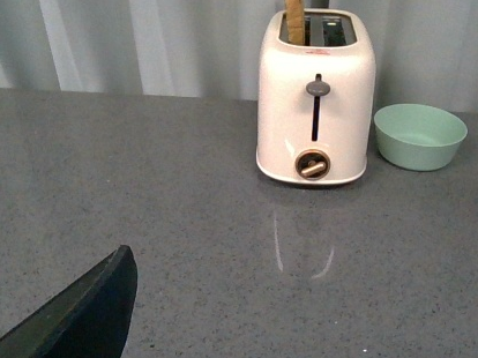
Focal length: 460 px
Operator: Could you tell me the width of the cream toaster at (x=316, y=86), in millimeters?
Robot: The width of the cream toaster at (x=316, y=86) is 123 mm.
Operator: What's the range from the camera to the cream toaster at (x=316, y=86), in millimeters?
Robot: Seen from the camera, the cream toaster at (x=316, y=86) lies at a depth of 459 mm.
